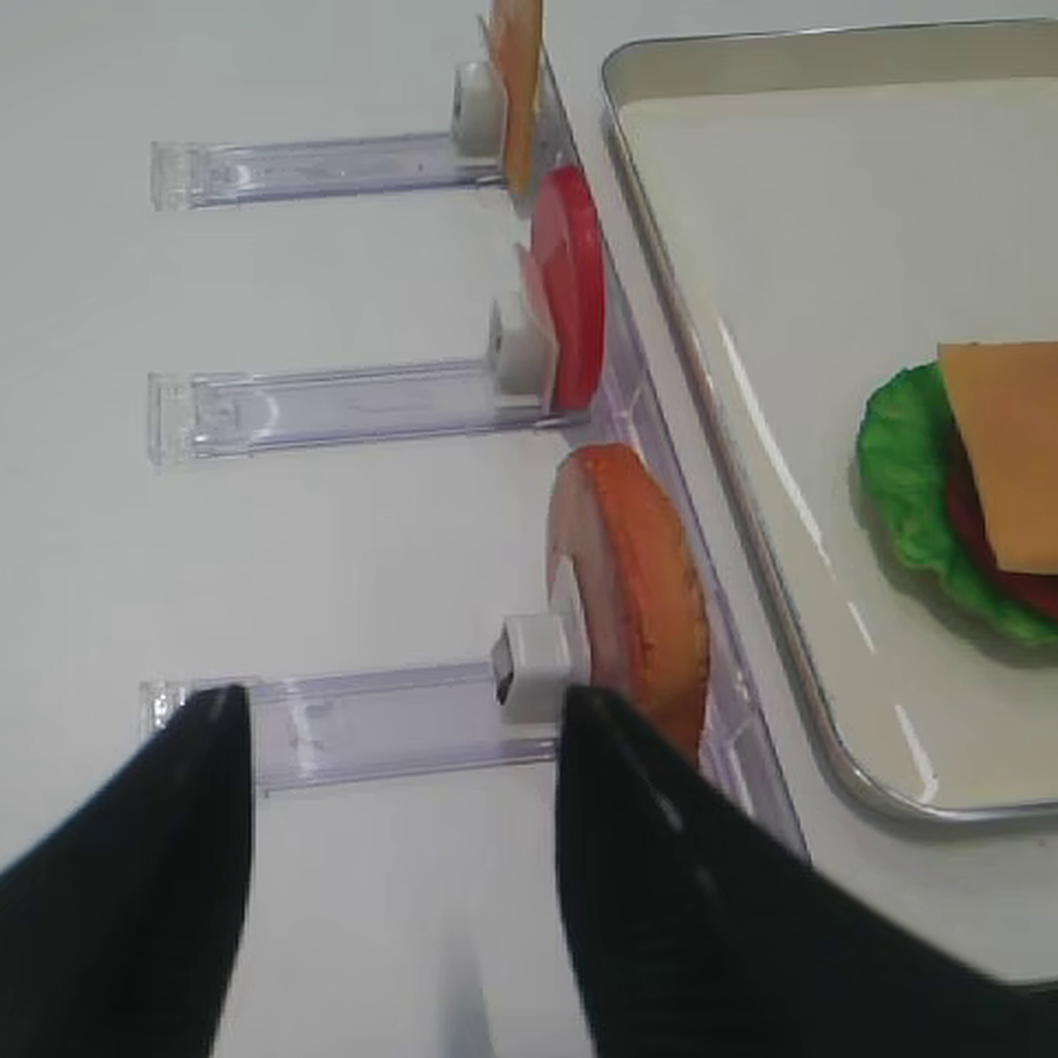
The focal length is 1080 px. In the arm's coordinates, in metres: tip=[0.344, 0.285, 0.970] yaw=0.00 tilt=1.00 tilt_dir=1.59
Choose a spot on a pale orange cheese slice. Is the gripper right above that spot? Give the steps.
Pale orange cheese slice: pixel (1023, 397)
Where the gripper would land: (426, 1042)
Error right in the picture ≈ 0.195 m
Error up in the picture ≈ 0.175 m
Picture right, in the arm's axes = (cos(yaw), sin(yaw)) = (cos(0.00), sin(0.00)) = (1.000, 0.000)
Picture up, in the arm's axes = (-sin(yaw), cos(yaw)) = (0.000, 1.000)
Move = error right · picture right + error up · picture up = 0.195 · (1.000, 0.000) + 0.175 · (0.000, 1.000) = (0.195, 0.175) m
Goal = tip + move = (0.344, 0.285) + (0.195, 0.175) = (0.539, 0.460) m
Distance to move = √(0.195² + 0.175²) = 0.262 m
Lined up (within 0.02 m)? 0.262 ≥ 0.02, so no
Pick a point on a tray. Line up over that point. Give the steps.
Tray: pixel (858, 199)
Where the gripper would land: (426, 1042)
Error right in the picture ≈ 0.194 m
Error up in the picture ≈ 0.322 m
Picture right, in the arm's axes = (cos(yaw), sin(yaw)) = (cos(0.00), sin(0.00)) = (1.000, 0.000)
Picture up, in the arm's axes = (-sin(yaw), cos(yaw)) = (0.000, 1.000)
Move = error right · picture right + error up · picture up = 0.194 · (1.000, 0.000) + 0.322 · (0.000, 1.000) = (0.194, 0.322) m
Goal = tip + move = (0.344, 0.285) + (0.194, 0.322) = (0.538, 0.607) m
Distance to move = √(0.194² + 0.322²) = 0.376 m
Lined up before the move (within 0.02 m)? 0.376 ≥ 0.02, so no
